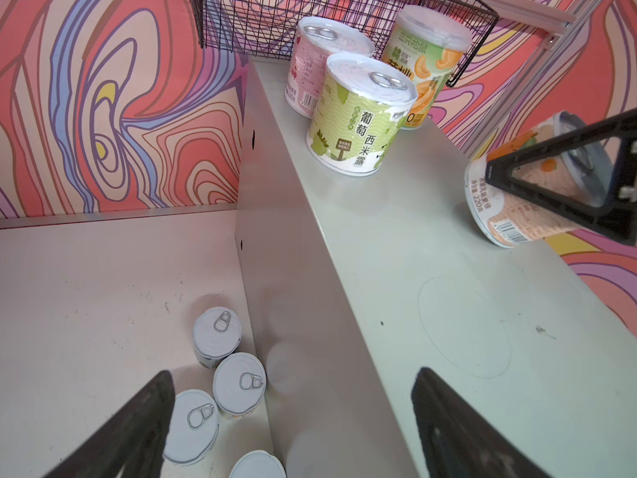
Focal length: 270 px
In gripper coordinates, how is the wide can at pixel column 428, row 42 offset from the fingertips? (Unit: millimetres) 130 to the right / 125 up / 230 forward
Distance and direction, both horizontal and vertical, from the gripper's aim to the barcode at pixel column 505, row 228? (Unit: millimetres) 163 to the right / 2 up
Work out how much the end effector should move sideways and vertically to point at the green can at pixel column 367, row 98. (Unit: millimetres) 56 to the right / 83 up
